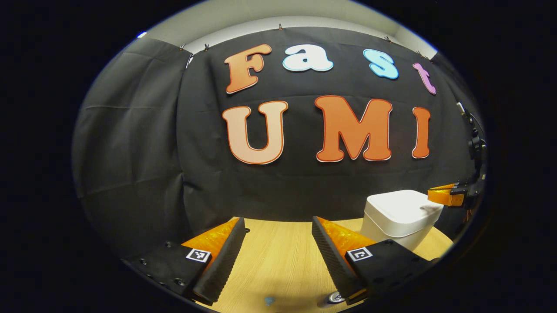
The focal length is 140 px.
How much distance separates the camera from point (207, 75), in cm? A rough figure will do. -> 55 centimeters
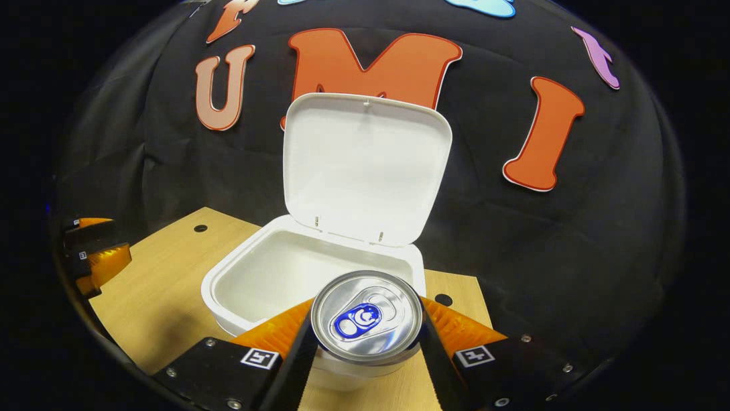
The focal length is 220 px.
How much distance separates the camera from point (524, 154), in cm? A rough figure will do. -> 35 centimeters
